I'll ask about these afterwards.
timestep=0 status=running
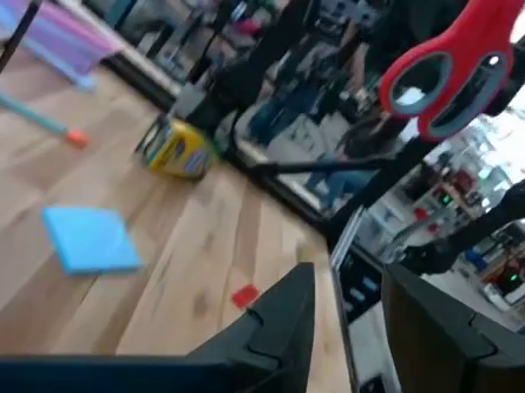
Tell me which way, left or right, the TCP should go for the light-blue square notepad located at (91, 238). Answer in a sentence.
Pretty sure it's left.
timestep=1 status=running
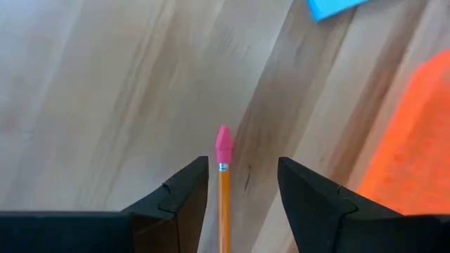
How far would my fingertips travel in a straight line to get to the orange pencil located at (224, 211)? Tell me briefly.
6.4 cm.
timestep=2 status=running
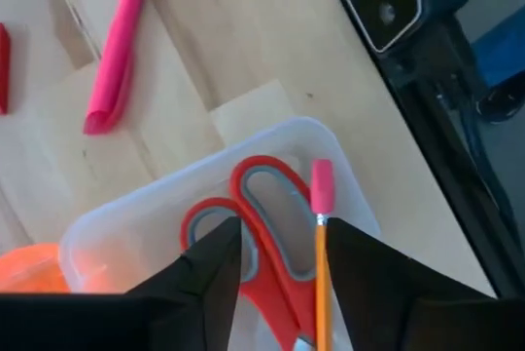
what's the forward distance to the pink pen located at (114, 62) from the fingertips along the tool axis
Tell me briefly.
Around 7.6 cm to go.
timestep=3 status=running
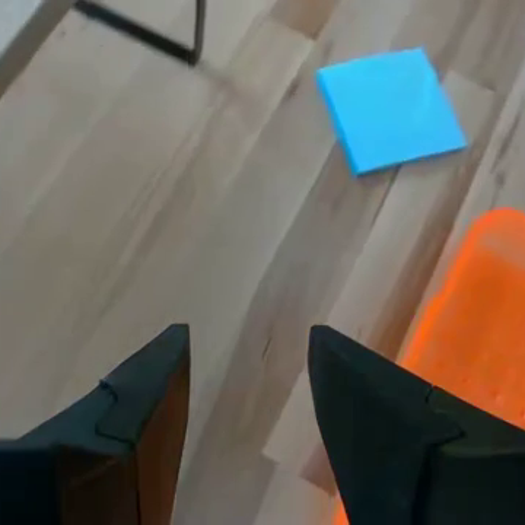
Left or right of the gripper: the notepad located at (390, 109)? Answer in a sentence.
I'm going with right.
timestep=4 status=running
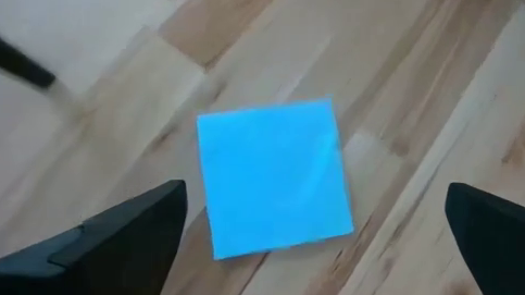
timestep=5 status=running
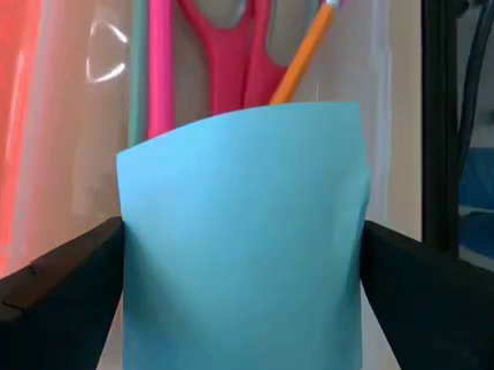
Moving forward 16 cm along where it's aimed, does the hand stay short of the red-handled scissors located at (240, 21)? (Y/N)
N
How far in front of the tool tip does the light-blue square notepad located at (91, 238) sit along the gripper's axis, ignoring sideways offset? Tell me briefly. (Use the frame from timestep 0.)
The light-blue square notepad located at (91, 238): 25.4 cm.
